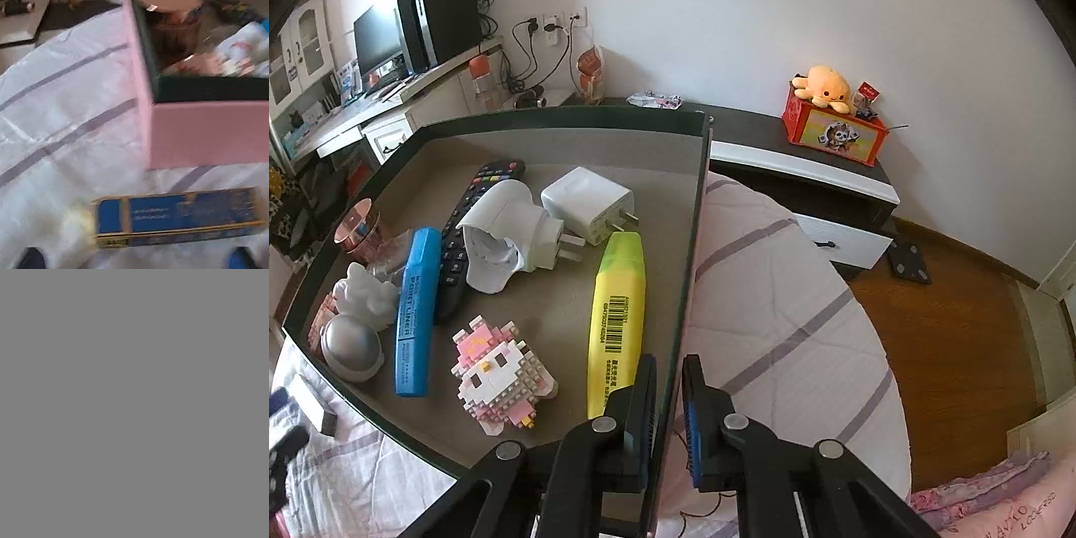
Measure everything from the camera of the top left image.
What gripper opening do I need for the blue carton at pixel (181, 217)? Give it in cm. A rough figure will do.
2 cm
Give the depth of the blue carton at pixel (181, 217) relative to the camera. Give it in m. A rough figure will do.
0.13 m
